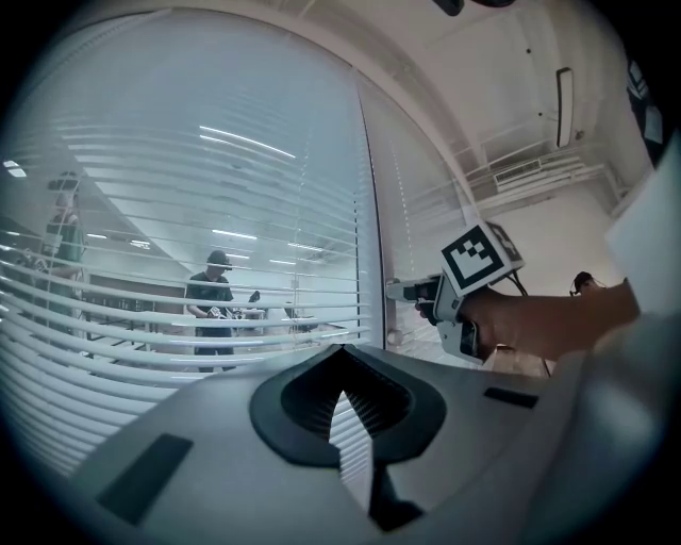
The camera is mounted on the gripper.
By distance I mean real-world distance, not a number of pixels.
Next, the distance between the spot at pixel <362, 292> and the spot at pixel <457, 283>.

about 0.149 m

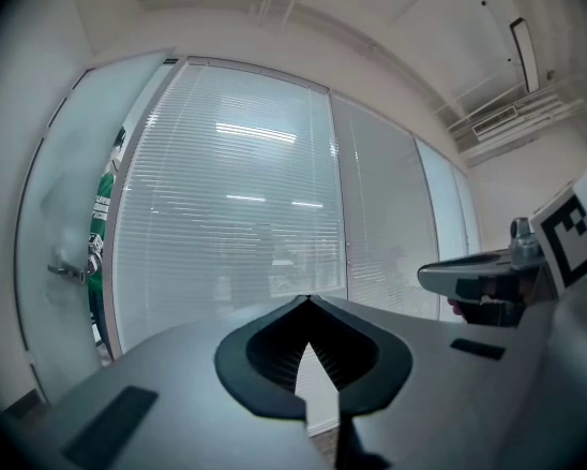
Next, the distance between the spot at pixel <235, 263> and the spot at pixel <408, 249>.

about 1.066 m

